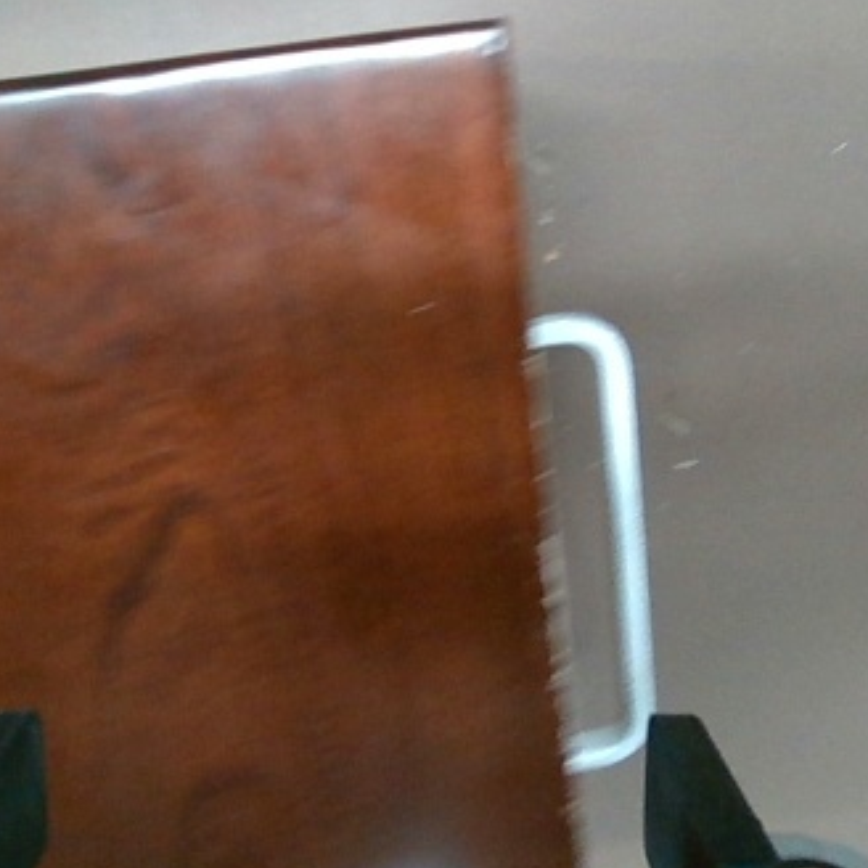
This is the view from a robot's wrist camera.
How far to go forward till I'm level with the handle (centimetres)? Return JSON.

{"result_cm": 36.6}

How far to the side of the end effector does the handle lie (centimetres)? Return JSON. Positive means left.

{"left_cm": -11.3}

